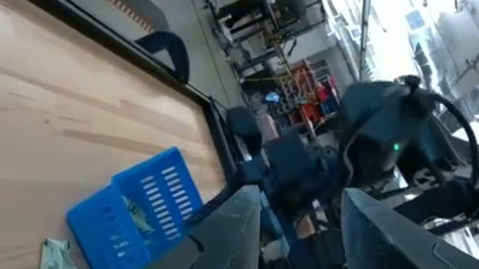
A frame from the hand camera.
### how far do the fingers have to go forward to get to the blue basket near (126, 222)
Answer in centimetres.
15.9cm from the fingertips.

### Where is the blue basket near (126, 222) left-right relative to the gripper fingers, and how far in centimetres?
Approximately 11.9cm left.

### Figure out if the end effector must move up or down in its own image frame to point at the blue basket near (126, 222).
Move the hand down.

